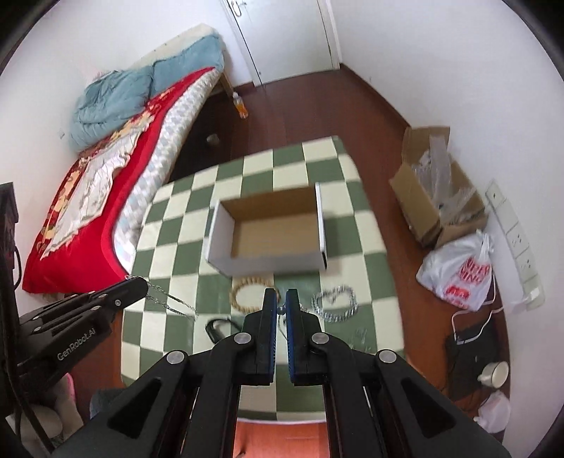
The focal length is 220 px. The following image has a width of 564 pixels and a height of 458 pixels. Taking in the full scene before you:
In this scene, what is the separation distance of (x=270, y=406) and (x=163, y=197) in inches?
23.19

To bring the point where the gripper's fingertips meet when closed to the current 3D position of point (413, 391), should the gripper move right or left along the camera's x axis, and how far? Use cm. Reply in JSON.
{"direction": "right", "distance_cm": 4.2}

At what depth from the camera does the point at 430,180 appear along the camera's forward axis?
0.723m

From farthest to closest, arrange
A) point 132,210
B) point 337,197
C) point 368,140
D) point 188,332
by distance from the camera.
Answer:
point 368,140 → point 132,210 → point 337,197 → point 188,332

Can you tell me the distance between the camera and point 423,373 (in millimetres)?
519

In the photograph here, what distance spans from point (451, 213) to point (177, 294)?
0.906 meters

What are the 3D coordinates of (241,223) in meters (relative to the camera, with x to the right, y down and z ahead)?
(-0.077, -0.033, 0.432)

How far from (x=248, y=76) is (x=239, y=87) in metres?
0.170

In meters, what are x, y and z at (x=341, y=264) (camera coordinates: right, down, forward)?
(0.098, 0.040, 0.343)

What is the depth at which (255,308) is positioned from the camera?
1.127 ft

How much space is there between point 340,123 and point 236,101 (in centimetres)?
83.1

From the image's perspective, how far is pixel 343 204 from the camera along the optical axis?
396 mm

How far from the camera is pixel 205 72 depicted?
1269 millimetres

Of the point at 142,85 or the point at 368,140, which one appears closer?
the point at 368,140

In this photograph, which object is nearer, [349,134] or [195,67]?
[349,134]

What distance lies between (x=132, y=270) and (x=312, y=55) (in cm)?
240.4

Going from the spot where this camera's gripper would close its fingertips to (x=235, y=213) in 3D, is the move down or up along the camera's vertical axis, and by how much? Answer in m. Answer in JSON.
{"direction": "up", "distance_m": 0.087}

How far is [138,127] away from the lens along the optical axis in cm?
96.2

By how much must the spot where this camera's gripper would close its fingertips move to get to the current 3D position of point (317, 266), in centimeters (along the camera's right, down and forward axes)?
(5.6, 0.5, 20.3)

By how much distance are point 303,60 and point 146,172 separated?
2041 millimetres

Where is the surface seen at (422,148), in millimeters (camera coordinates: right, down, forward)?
(576, -371, 688)

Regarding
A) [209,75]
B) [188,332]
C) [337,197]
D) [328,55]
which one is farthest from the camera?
[328,55]

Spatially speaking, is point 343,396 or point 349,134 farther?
point 349,134

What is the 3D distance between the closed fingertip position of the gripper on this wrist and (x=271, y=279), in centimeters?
23.6

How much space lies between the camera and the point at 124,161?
71.4cm

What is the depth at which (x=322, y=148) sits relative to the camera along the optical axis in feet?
1.600

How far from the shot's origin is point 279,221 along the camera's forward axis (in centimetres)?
41.2
